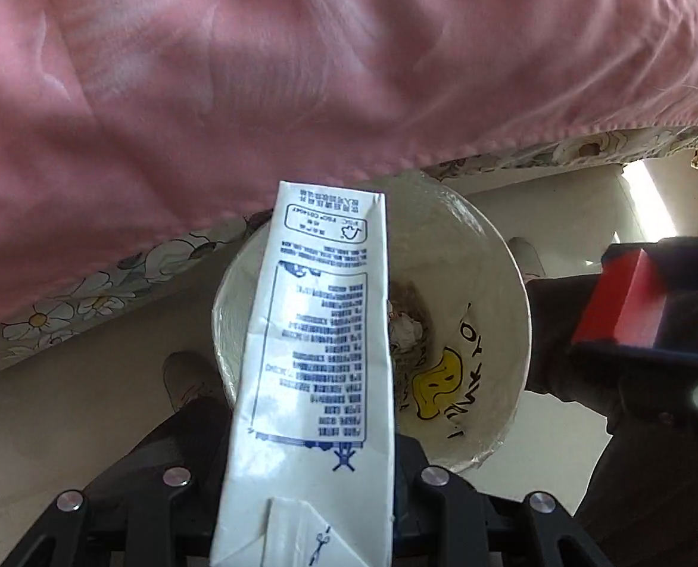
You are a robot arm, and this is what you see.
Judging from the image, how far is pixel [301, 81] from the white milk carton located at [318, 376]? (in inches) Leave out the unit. 3.8
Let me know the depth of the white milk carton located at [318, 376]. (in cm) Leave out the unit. 8.6
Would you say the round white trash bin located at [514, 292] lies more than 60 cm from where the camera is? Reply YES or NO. NO
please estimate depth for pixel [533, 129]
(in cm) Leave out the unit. 17.8
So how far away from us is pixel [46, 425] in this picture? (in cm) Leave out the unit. 49.2
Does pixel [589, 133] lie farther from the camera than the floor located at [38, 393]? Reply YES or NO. NO
